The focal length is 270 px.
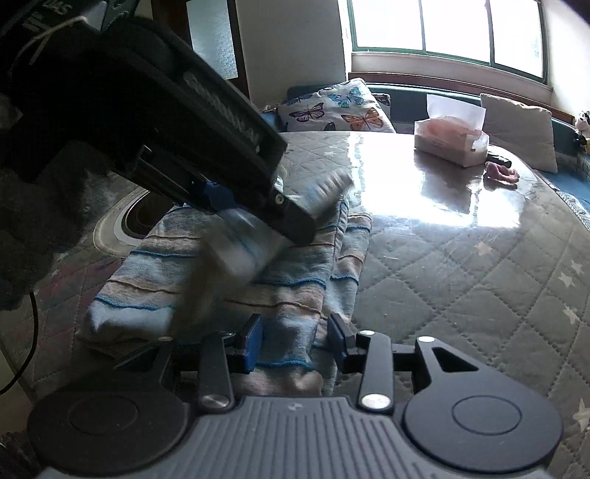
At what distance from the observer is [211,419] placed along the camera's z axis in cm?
4.9

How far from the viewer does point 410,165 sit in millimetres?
394

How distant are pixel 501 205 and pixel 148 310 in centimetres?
40.3

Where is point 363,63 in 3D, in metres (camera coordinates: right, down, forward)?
(0.617, -1.728, 1.966)

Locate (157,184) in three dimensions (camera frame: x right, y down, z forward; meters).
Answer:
(-0.079, -0.041, 0.140)

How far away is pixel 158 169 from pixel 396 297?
0.592ft

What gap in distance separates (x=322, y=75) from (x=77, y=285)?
204.2 centimetres

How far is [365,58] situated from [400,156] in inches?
88.04

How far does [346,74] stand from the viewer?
167.7 centimetres

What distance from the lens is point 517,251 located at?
210mm

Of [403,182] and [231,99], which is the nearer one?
[231,99]

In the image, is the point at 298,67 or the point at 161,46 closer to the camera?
the point at 161,46

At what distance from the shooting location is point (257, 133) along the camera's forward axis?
0.081 meters

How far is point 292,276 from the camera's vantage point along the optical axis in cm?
19.1

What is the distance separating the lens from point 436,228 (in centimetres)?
25.4

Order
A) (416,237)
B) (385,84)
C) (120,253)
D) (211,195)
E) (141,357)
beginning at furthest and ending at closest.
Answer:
1. (385,84)
2. (120,253)
3. (416,237)
4. (211,195)
5. (141,357)

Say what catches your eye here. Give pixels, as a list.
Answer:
- garment [221,265]

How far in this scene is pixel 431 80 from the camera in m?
1.642
